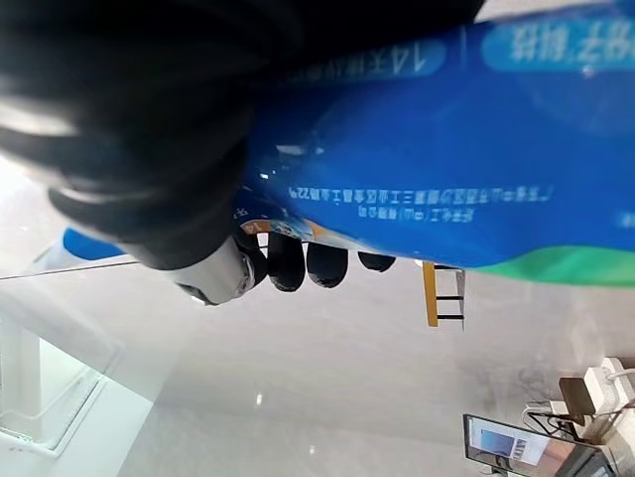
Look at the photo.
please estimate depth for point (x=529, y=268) 3.1 inches
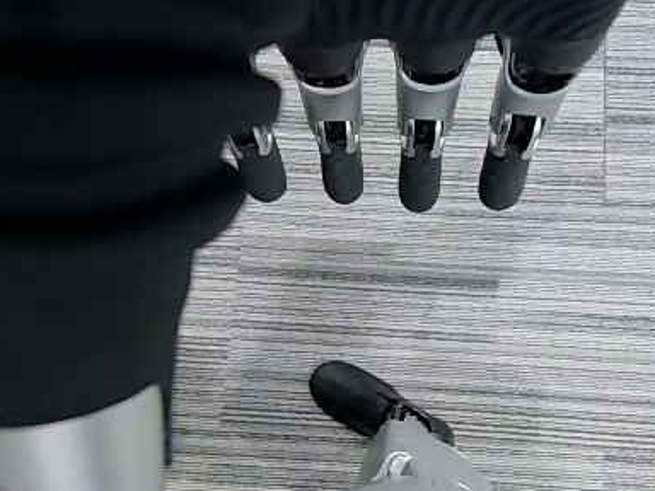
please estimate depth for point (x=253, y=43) 2.7 inches
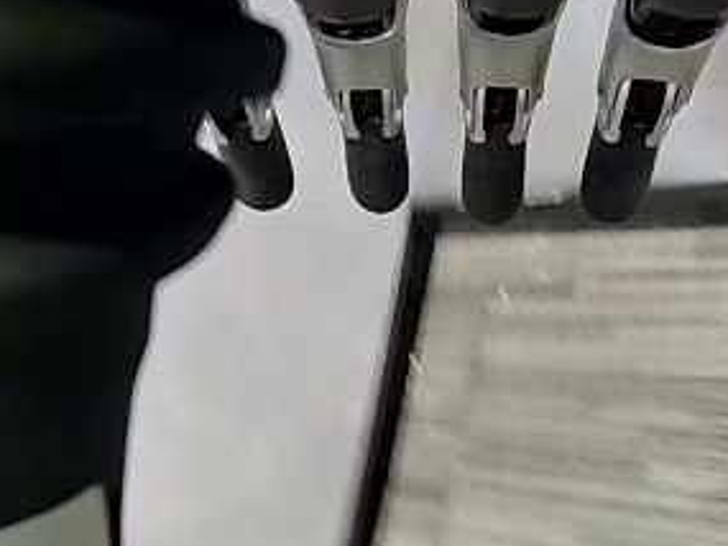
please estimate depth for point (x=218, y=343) 22.9 inches
